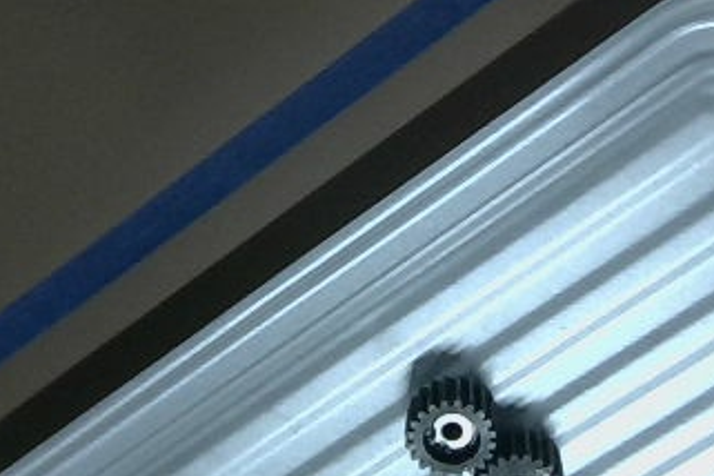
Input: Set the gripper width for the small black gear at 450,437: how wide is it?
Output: Roughly 1.9 centimeters.
